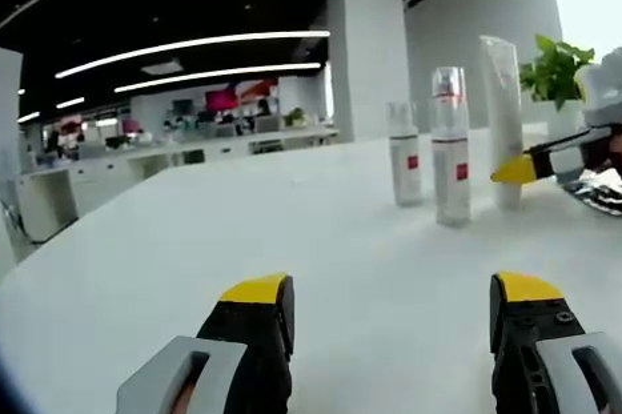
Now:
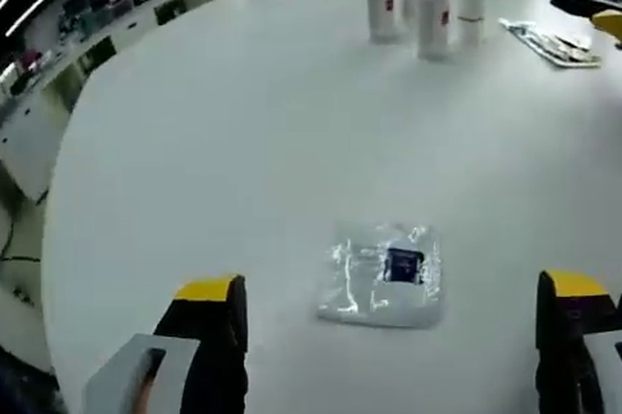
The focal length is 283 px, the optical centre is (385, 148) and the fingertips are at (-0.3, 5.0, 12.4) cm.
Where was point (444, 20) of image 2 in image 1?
[460, 175]
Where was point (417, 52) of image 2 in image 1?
[436, 216]
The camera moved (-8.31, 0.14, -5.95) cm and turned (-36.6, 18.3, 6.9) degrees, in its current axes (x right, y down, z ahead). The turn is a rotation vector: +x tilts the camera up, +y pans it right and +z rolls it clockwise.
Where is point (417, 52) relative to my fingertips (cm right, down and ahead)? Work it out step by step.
In image 1: (436, 216)
Lens distortion: small
Without the rotation = (436, 216) rotated by (36.6, -18.3, -6.9) degrees = (338, 25)
Parallax in x = 338 - 417 = -79 px
Pixels from centre = 338 - 385 = -47 px
Depth = (focal length * move right - pixels from centre * move ahead) / parallax = (283 * (-8.31) - (-47) * (-5.95)) / (-79) = (-2351.73 - 279.65) / (-79) = -2631.38 / (-79) = 33.3 cm
Right of the camera ≈ 4.0 cm
Down from the camera ≈ -11.8 cm
Offset = (right, down, depth) - fingertips = (4.0, -11.8, 33.3) - (-0.3, 5.0, 12.4) = (4.3, -16.8, 20.9) cm
Between the fingers? no
